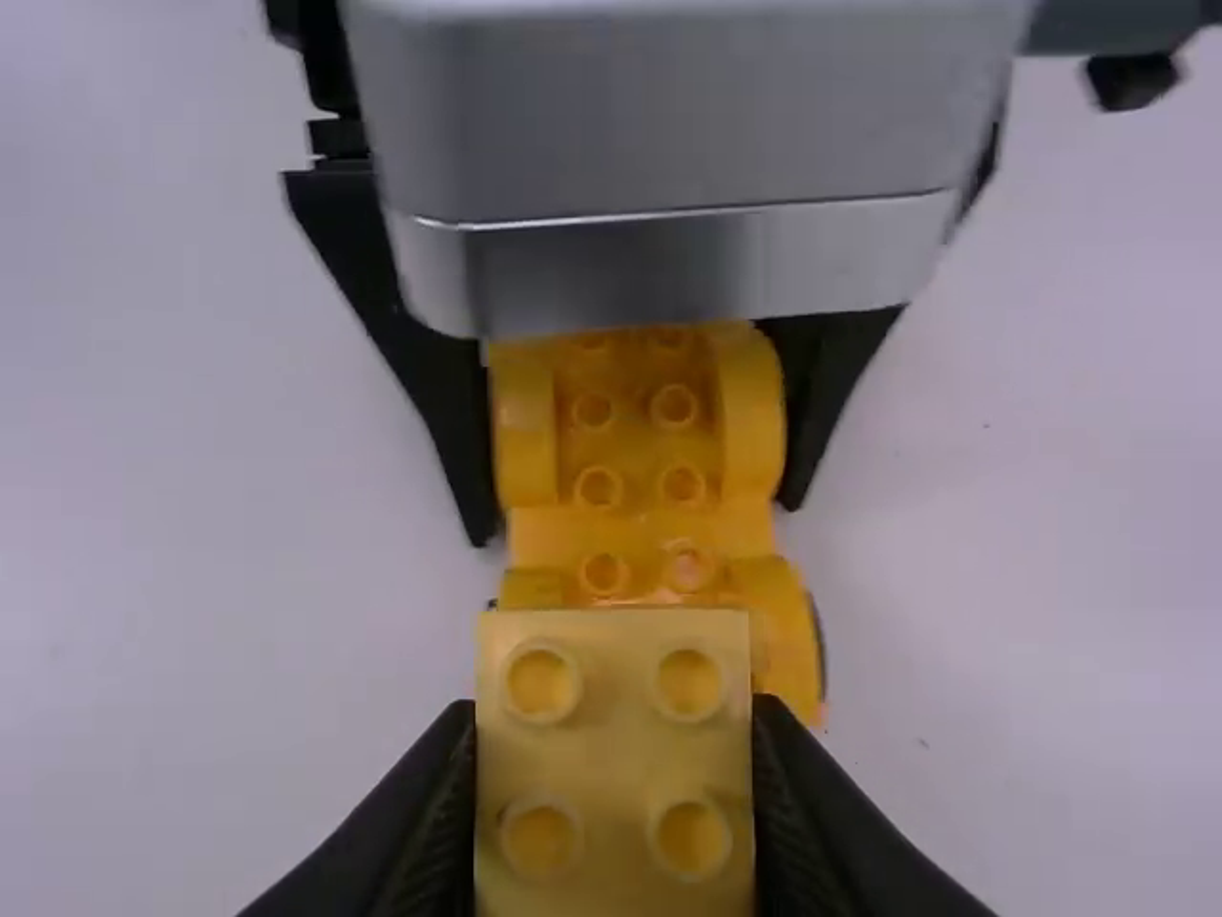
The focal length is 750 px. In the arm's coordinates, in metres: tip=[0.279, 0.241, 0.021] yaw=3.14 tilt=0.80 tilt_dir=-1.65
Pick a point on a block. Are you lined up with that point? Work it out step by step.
Block: at (615, 767)
Going straight down, the gripper lands at: (618, 742)
Error right in the picture ≈ -0.001 m
Error up in the picture ≈ -0.003 m
Picture right, in the arm's axes = (cos(yaw), sin(yaw)) = (cos(3.14), sin(3.14)) = (-1.000, 0.002)
Picture up, in the arm's axes = (-sin(yaw), cos(yaw)) = (-0.002, -1.000)
Move = error right · picture right + error up · picture up = -0.001 · (-1.000, 0.002) + (-0.003) · (-0.002, -1.000) = (0.001, 0.003) m
New position = tip + move = (0.279, 0.241) + (0.001, 0.003) = (0.280, 0.244) m
Length of the move = √(0.001² + 0.003²) = 0.003 m
Lined up (within 0.02 m)? 0.003 < 0.02, so yes
